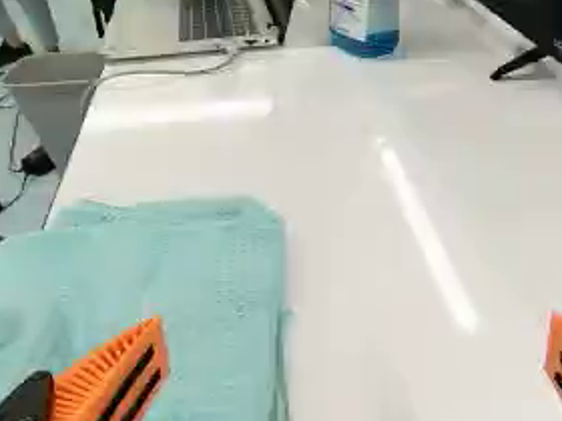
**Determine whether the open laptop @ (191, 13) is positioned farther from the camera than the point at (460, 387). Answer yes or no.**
Yes

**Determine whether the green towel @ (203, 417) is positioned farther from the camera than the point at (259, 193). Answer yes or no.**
No

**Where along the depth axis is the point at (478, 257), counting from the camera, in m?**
Depth: 0.310 m.

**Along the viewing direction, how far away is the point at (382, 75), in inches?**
About 21.7 in.

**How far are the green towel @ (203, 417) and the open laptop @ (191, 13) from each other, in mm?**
That's roughly 625 mm.

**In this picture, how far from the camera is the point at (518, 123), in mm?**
About 447 mm.

